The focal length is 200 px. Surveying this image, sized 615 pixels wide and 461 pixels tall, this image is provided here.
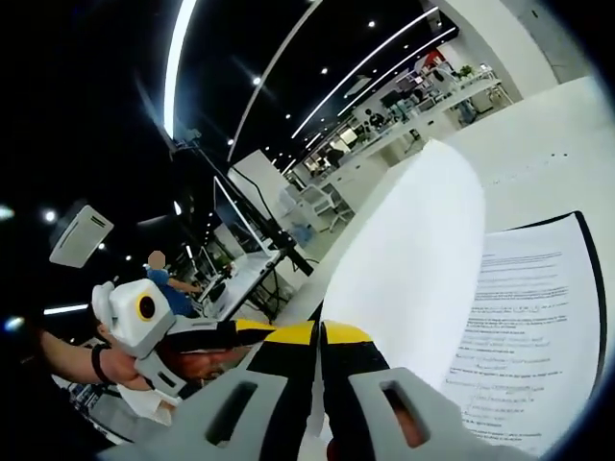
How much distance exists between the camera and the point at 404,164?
0.865m

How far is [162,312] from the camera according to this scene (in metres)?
0.161

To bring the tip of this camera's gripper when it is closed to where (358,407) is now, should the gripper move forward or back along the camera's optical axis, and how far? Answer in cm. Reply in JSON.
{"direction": "back", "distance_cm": 8.1}

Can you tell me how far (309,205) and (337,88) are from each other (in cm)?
350.0

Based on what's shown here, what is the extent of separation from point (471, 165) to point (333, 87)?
5309 millimetres

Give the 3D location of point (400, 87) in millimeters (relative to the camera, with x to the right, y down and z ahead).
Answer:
(1982, -3427, 3513)

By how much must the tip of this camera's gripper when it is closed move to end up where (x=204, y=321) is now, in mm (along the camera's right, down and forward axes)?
(-135, 40, 73)

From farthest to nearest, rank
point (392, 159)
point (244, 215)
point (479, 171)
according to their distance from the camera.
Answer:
point (392, 159) → point (244, 215) → point (479, 171)

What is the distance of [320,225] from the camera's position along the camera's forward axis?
3669 millimetres

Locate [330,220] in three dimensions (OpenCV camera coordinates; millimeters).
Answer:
(263, -254, 3537)

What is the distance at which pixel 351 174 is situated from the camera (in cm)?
259.6

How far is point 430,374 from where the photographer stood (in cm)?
13.4

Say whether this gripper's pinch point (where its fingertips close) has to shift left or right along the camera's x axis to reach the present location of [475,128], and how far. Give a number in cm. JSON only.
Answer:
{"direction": "right", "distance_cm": 62.8}

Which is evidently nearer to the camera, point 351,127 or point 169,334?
point 169,334

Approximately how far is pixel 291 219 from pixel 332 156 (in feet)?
6.032

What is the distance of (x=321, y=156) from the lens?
211.05 inches

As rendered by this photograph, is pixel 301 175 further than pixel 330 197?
Yes

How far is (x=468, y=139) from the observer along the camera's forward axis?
510mm

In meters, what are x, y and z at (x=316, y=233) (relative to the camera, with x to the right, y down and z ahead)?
(0.034, -0.024, 4.180)

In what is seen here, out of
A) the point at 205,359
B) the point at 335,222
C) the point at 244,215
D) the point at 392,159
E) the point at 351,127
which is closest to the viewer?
the point at 205,359

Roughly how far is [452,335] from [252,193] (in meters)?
4.556

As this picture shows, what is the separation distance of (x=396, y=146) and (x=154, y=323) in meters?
3.489

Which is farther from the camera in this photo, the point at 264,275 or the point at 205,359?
the point at 264,275

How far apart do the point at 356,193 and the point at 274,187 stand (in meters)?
2.389

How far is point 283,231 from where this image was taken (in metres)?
0.663

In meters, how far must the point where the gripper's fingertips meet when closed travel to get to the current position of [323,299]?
0.322

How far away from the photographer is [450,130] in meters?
1.566
